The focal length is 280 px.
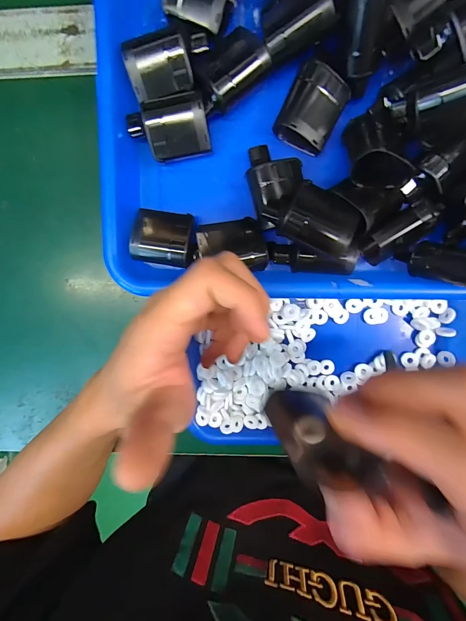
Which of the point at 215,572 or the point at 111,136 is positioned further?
the point at 215,572

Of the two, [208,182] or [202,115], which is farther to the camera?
[208,182]

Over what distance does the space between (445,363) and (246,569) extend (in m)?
0.234

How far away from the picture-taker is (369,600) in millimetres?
211

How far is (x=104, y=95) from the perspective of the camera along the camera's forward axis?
0.619ft

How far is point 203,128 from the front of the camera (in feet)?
0.624

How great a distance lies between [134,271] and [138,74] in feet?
0.431

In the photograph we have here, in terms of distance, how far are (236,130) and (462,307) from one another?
22.9cm

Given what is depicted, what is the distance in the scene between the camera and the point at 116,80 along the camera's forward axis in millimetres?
192

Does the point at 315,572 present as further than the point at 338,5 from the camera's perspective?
Yes

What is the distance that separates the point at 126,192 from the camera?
205 mm

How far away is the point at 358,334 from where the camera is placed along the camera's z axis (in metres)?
0.250

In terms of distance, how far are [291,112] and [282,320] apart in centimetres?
15.1

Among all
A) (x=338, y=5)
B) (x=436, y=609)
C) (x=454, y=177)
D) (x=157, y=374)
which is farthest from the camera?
(x=436, y=609)

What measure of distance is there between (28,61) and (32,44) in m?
0.016

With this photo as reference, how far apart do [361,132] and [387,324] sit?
0.152 m

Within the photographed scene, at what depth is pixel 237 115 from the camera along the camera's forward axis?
204 mm

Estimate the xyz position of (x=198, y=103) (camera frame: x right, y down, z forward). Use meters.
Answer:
(-0.022, -0.135, 0.184)

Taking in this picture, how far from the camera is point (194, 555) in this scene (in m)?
0.223

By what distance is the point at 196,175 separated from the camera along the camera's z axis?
0.723 ft

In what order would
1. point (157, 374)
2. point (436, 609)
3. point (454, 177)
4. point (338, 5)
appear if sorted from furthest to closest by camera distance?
1. point (436, 609)
2. point (454, 177)
3. point (338, 5)
4. point (157, 374)

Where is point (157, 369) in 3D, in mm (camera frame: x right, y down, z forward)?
(-36, 28, 133)

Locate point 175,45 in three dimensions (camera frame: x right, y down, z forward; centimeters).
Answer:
(-3.7, -17.0, 18.2)
